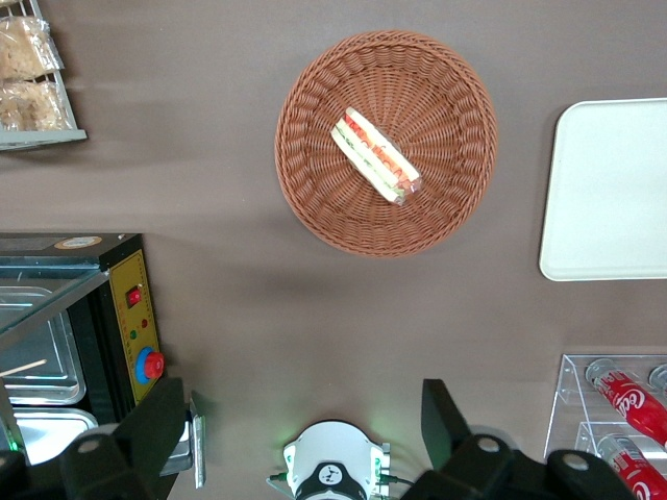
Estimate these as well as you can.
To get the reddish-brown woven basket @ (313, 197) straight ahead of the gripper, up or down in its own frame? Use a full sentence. To aim directly at the reddish-brown woven basket @ (313, 197), the end effector must shift, in its own frame, up.
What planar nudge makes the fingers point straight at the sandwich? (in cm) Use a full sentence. Along its own axes, the gripper should go toward the sandwich by 6.3 centimetres right and 11.5 centimetres up.
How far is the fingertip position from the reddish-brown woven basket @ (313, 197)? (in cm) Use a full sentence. The Euclidean distance from the gripper fingertips to the reddish-brown woven basket is 44.7 centimetres.
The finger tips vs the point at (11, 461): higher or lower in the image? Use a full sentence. In the image, the finger tips appear higher than the point at (11, 461).
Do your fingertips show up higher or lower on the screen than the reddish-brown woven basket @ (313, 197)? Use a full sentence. In the photo, the fingertips appear lower than the reddish-brown woven basket @ (313, 197).
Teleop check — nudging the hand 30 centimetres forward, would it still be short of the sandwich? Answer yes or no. Yes.
